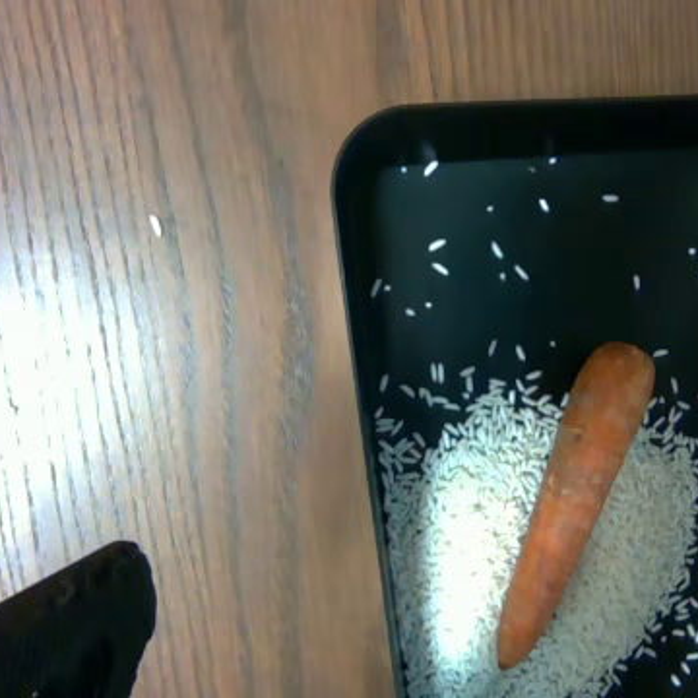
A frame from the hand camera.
Without touching the camera, which way should the carrot be moved sideways so that it's centred horizontally in the frame? -> left
With a forward move of 6.7 cm, do the fingertips end up short of where they'd be level with the carrot? Write 1 for yes and 0 for no. -> 1
